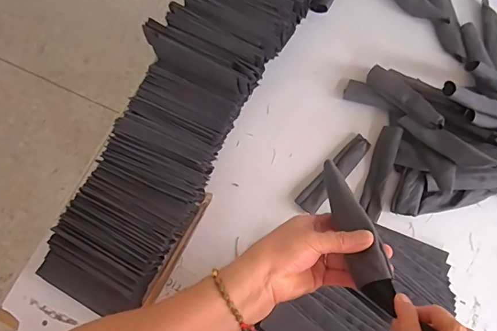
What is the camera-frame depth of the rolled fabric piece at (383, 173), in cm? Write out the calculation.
Edges: (396, 125), (370, 219)
Real size parallel to the image plane ≈ 14.9 cm
Size in pixels = √((396 - 370)² + (219 - 125)²) = 98 px
Focal length ≈ 430 px
Depth = focal length × real size / size in pixels = 430 × 14.9 / 98 = 65.4 cm
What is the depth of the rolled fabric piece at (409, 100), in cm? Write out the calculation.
Edges: (369, 71), (444, 123)
Real size parallel to the image plane ≈ 14.0 cm
Size in pixels = √((444 - 369)² + (123 - 71)²) = 91 px
Depth = focal length × real size / size in pixels = 430 × 14.0 / 91 = 66.2 cm
